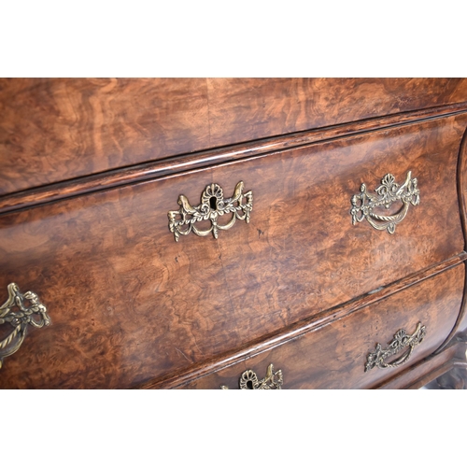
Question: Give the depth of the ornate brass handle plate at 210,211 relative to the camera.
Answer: ~100.2 cm

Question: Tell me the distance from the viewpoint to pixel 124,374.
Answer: ~101.6 cm

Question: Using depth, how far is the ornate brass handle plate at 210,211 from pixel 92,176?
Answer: ~15.8 cm

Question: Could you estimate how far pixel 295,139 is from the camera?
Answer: ~101.9 cm

